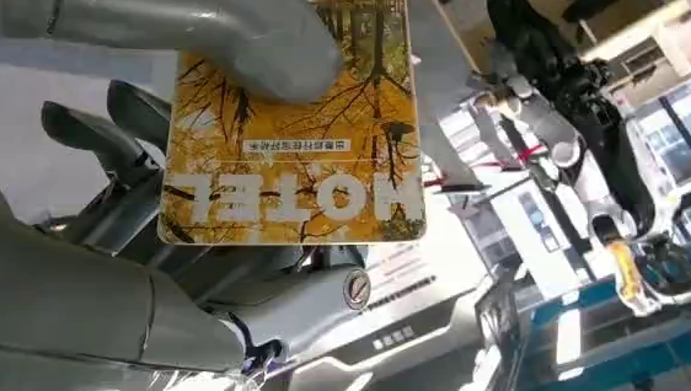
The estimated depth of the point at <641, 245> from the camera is 1.90 meters.
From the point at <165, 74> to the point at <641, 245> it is 1.69 meters.
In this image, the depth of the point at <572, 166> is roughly 1.79 meters.
